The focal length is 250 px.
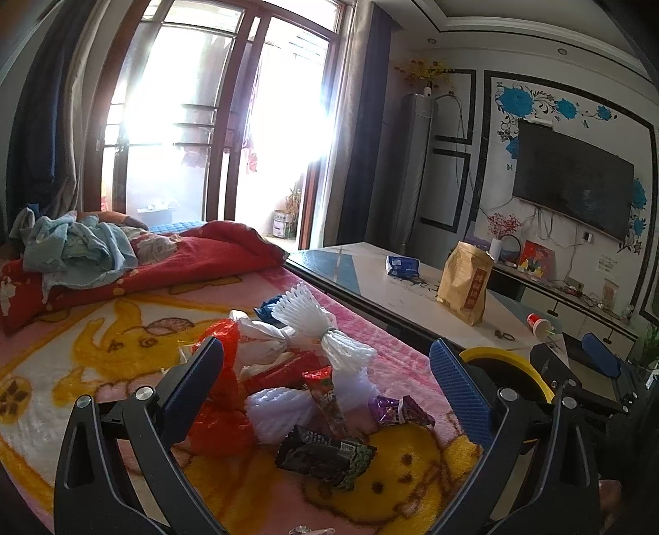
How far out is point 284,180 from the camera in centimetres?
273.8

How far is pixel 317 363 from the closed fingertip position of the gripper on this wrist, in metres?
0.185

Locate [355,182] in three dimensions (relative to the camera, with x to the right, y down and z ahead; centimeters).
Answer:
(22.5, -72.0, 197.7)

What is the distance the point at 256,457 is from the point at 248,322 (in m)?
0.143

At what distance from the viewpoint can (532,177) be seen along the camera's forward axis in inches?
60.53

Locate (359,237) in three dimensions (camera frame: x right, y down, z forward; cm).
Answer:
(28.5, -30.1, 225.8)

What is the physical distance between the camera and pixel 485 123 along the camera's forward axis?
178.5cm

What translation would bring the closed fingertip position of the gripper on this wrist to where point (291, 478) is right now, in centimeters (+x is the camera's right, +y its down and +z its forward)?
(-3.2, 14.9, 3.5)

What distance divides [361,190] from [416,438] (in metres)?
2.042

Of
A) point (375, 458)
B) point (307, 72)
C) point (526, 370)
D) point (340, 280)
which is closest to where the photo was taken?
point (375, 458)

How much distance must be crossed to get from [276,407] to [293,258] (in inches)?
39.43

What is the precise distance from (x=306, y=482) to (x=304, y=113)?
112.49 inches

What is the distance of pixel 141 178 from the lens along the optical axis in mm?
1143

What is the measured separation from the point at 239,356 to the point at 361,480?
0.181m

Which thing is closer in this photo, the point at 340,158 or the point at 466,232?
the point at 340,158

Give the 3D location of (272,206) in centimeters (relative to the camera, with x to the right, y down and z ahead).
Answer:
(-66.9, -76.8, 291.0)

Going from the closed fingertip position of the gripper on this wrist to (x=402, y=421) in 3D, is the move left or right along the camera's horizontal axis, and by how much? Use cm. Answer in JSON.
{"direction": "right", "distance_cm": 8.3}

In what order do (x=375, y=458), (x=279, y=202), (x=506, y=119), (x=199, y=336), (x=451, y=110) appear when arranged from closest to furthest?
(x=375, y=458) → (x=199, y=336) → (x=506, y=119) → (x=451, y=110) → (x=279, y=202)

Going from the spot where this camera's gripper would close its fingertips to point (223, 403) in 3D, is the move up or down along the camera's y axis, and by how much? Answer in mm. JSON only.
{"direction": "down", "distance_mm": 79}

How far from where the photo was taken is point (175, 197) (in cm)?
136.7

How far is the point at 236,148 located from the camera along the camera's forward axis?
1.506m

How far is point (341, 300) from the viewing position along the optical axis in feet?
3.115

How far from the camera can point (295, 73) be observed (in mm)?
2090

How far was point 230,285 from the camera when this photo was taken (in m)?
0.502

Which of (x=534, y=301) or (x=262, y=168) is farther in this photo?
(x=262, y=168)

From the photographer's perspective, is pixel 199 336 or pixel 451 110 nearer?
pixel 199 336

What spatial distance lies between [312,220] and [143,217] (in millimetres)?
1353
